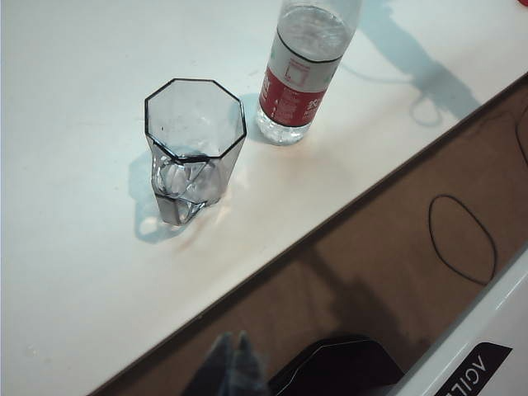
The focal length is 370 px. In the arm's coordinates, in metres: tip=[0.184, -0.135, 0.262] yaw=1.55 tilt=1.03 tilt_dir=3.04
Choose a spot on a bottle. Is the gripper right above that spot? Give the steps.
Bottle: at (316, 29)
Going straight down, the gripper lands at: (211, 393)
Gap right in the picture ≈ 0.055 m
Gap up in the picture ≈ 0.255 m
Picture right, in the arm's axes = (cos(yaw), sin(yaw)) = (cos(1.55), sin(1.55)) = (0.021, 1.000)
Picture up, in the arm's axes = (-sin(yaw), cos(yaw)) = (-1.000, 0.021)
Move = gap right × picture right + gap up × picture up = 0.055 × (0.021, 1.000) + 0.255 × (-1.000, 0.021) = (-0.254, 0.060) m
Target = tip + move = (0.184, -0.135) + (-0.254, 0.060) = (-0.070, -0.075) m
Length of the move = √((-0.254)² + 0.060²) = 0.261 m
Lined up (within 0.02 m)? 0.261 ≥ 0.02, so no
